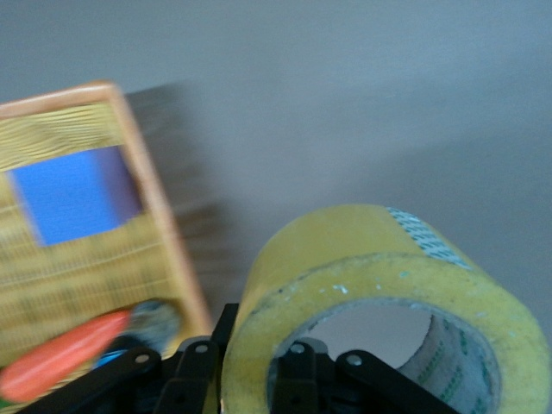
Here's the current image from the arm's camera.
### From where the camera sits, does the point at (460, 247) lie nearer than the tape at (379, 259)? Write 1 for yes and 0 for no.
0

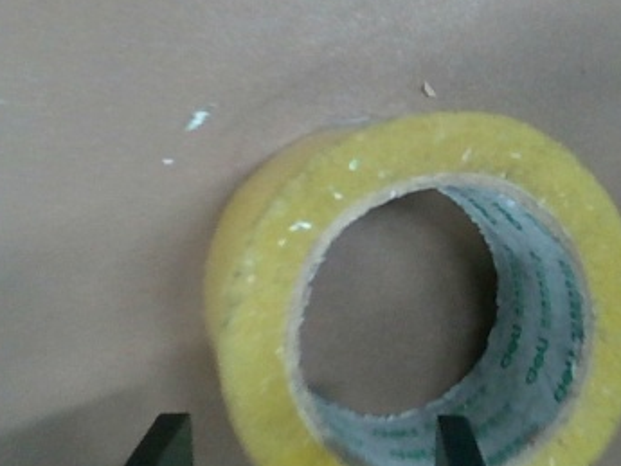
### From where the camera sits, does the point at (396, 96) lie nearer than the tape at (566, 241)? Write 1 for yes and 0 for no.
0

